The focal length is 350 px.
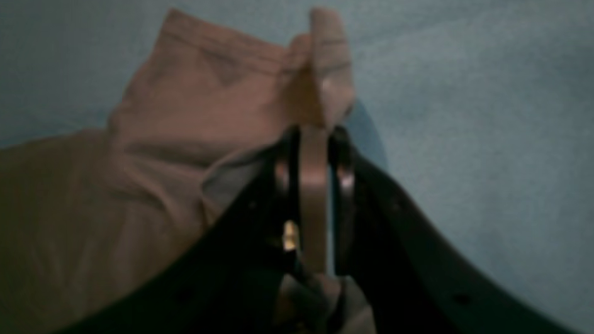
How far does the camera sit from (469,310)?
5.2 cm

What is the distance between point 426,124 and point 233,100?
92 millimetres

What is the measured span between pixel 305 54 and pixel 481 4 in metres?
0.078

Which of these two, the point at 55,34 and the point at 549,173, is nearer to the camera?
the point at 549,173

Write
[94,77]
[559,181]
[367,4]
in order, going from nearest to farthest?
[559,181], [367,4], [94,77]

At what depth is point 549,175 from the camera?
0.430ft

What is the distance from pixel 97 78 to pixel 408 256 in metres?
0.246

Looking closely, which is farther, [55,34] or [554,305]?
[55,34]

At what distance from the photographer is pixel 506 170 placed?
138mm

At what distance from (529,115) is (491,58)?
1.11 inches

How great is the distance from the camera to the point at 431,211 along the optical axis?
15.2 cm

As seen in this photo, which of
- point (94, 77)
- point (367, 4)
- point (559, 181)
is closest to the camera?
point (559, 181)

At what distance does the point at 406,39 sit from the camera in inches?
6.00

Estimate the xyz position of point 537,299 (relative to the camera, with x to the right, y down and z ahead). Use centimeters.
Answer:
(10.1, 5.5, 13.5)

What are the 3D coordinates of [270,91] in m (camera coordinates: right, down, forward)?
(-0.012, -0.035, 0.164)

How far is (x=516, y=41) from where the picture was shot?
13.3cm

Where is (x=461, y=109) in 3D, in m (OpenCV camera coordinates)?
(0.071, -0.025, 0.144)

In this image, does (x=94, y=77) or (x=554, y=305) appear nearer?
(x=554, y=305)

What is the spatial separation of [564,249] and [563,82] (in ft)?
0.220

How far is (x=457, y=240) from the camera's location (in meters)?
0.148

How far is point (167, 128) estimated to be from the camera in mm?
181

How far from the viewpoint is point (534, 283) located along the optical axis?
0.135m

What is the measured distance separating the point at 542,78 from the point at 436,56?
4.3 centimetres
